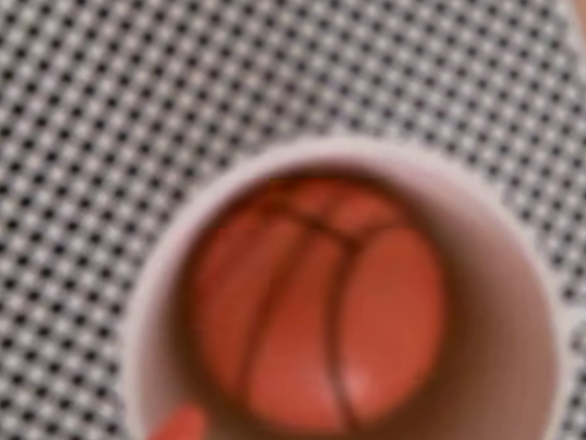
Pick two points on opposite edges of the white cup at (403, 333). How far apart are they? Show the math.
Physical span: about 8.6 cm
Edge pixels: (123, 333), (560, 333)
Apparent span = 560 - 123 = 437 px
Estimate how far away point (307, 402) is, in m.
0.136
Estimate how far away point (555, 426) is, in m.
0.107
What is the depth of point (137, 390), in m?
0.104
